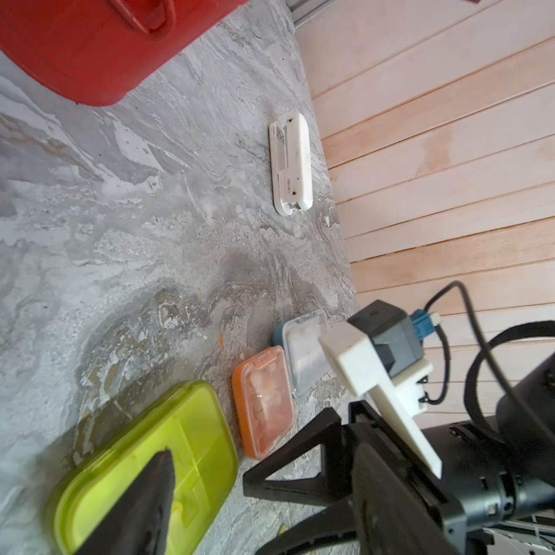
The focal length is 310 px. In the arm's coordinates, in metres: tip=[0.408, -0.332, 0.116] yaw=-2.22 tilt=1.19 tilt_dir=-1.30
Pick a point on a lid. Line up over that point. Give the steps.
Lid: pixel (263, 397)
Going straight down, the gripper lands at: (94, 444)
Gap right in the picture ≈ 0.126 m
Gap up in the picture ≈ 0.021 m
Picture right, in the arm's axes = (cos(yaw), sin(yaw)) = (cos(-2.22), sin(-2.22)) = (-0.605, -0.797)
Picture up, in the arm's axes = (-sin(yaw), cos(yaw)) = (0.797, -0.605)
Move = gap right × picture right + gap up × picture up = 0.126 × (-0.605, -0.797) + 0.021 × (0.797, -0.605) = (-0.059, -0.113) m
New position = tip + move = (0.408, -0.332) + (-0.059, -0.113) = (0.349, -0.445) m
Length of the move = √((-0.059)² + (-0.113)²) = 0.127 m
Lined up before moving (within 0.02 m)? 0.127 ≥ 0.02, so no
